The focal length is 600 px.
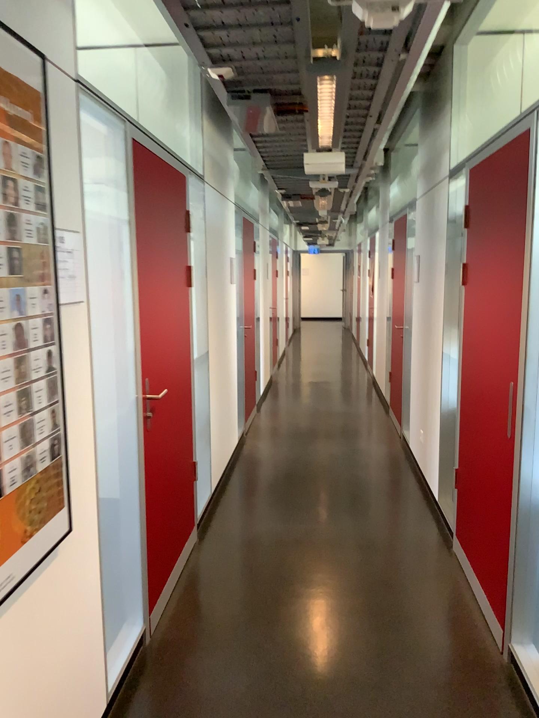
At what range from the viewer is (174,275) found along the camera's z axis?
2.99 metres

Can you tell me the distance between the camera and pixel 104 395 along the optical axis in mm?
2080

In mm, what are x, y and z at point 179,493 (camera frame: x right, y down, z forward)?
(-466, 749, 3141)

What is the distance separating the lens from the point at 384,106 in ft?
8.59

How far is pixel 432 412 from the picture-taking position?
13.1ft

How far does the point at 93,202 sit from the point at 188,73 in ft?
6.94

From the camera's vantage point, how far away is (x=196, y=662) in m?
2.45

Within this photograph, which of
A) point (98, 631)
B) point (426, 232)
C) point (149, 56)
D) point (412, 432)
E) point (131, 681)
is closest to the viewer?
point (98, 631)

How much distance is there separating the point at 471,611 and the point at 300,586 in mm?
821

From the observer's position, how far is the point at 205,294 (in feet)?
13.0

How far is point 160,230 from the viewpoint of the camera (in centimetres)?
273

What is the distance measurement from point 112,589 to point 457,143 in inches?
124

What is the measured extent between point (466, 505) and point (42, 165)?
2.48 m

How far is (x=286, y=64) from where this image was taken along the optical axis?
2.11 meters

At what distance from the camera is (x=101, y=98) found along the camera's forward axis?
2.01m

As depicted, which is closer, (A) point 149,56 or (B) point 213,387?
(A) point 149,56

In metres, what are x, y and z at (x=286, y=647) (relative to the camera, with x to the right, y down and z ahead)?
(0.08, 1.26, 2.53)

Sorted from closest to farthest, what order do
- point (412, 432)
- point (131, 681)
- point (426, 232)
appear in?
1. point (131, 681)
2. point (426, 232)
3. point (412, 432)

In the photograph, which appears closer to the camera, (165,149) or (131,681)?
(131,681)

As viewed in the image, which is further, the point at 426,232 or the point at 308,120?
the point at 426,232

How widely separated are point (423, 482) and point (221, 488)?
1.47 metres

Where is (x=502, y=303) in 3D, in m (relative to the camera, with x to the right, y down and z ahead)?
(1.00, -0.21, 2.55)

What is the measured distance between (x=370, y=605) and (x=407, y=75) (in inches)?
91.5
